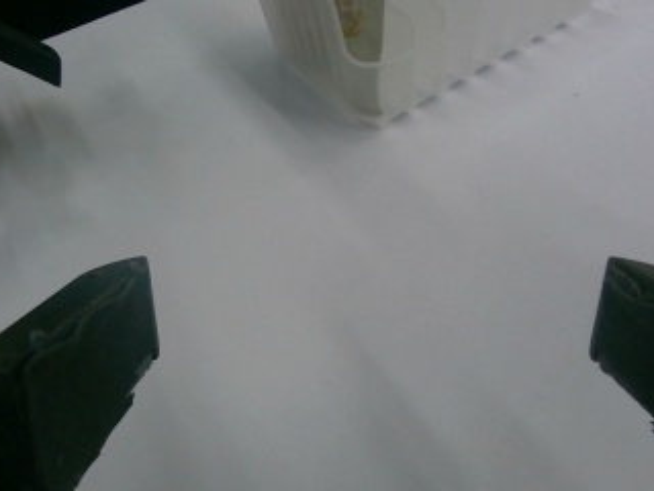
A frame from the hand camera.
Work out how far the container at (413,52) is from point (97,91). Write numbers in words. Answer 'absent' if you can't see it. twenty-five centimetres
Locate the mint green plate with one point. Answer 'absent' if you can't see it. absent
